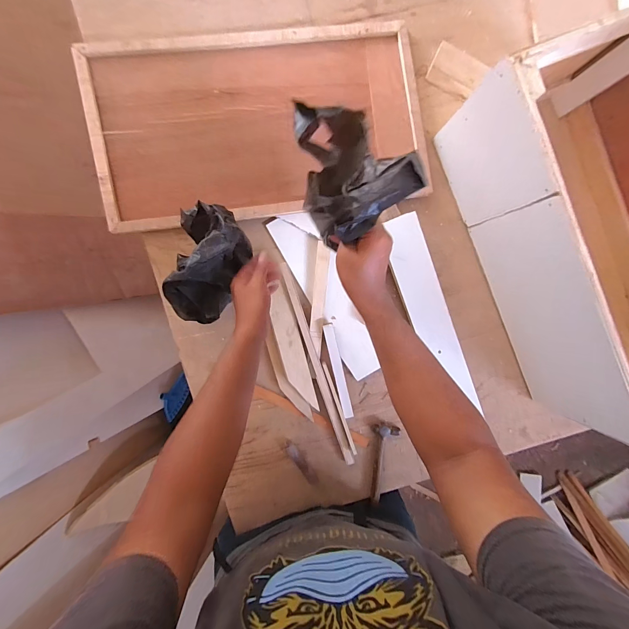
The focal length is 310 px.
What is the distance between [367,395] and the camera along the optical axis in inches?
26.51

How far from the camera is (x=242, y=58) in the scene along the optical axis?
0.588 meters

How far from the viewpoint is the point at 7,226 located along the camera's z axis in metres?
0.869

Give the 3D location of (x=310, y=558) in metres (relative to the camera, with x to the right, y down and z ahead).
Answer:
(-0.005, 0.290, 0.375)

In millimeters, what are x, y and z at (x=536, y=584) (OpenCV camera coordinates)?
(166, 202, 236)

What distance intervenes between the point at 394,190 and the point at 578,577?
0.372 metres

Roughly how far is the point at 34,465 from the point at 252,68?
1053mm

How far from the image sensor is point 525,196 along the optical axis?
490mm

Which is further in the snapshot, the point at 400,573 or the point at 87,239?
the point at 87,239

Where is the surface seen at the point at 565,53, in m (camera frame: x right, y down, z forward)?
(0.358, -0.373, 0.448)

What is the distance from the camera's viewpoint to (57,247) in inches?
37.03

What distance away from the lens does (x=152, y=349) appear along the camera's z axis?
3.485 feet

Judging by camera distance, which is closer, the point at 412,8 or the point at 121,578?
the point at 121,578

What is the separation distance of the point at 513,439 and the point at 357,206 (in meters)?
0.650

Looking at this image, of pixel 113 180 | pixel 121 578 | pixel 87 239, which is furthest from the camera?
pixel 87 239

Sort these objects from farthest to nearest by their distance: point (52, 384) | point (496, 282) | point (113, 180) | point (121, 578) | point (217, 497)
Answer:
1. point (52, 384)
2. point (496, 282)
3. point (113, 180)
4. point (217, 497)
5. point (121, 578)

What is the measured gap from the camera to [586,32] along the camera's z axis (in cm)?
43.2

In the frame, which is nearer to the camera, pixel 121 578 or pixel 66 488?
pixel 121 578

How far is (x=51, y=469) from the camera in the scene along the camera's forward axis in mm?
839

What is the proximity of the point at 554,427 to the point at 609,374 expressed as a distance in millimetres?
277

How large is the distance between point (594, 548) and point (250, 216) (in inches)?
73.00

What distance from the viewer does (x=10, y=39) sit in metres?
1.011

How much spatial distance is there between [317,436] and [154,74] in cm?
76.0
